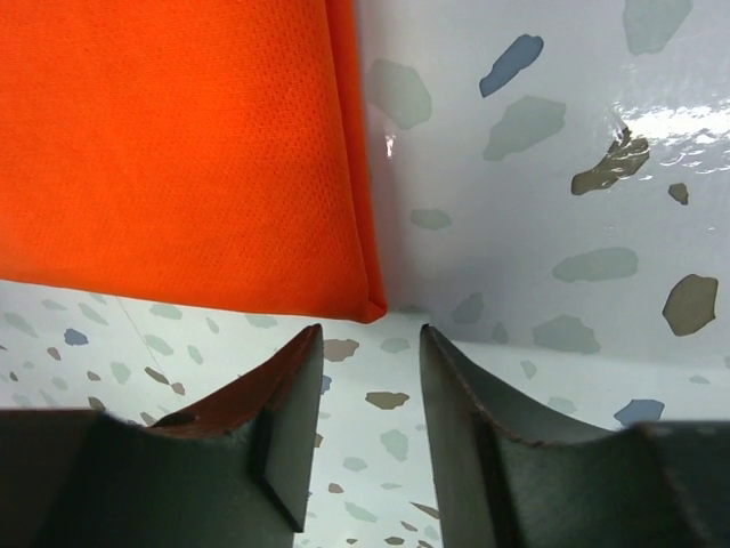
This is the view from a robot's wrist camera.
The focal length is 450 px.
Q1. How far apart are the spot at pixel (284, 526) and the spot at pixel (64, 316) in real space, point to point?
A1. 192 millimetres

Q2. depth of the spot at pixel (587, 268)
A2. 123 millimetres

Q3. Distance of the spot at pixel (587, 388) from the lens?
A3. 147 millimetres

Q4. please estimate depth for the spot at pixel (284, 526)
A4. 88 millimetres

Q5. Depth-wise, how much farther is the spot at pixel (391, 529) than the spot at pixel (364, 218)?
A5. 117 millimetres

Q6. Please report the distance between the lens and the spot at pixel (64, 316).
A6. 220 millimetres

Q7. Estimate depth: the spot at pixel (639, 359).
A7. 135 millimetres

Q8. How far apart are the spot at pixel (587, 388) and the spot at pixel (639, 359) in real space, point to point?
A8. 20 millimetres

